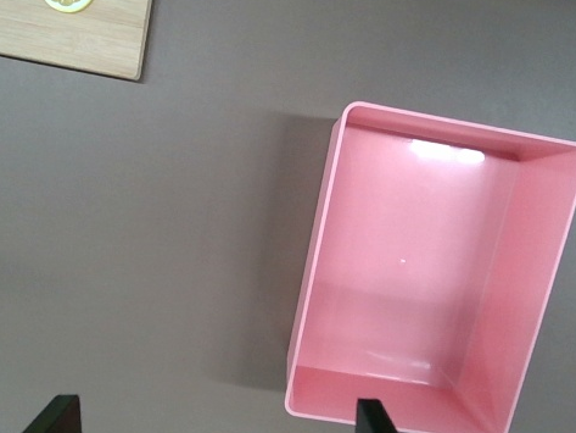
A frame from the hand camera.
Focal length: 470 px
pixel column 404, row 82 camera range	54.5 cm.
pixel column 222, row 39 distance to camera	52.3 cm.
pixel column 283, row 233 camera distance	55.8 cm.
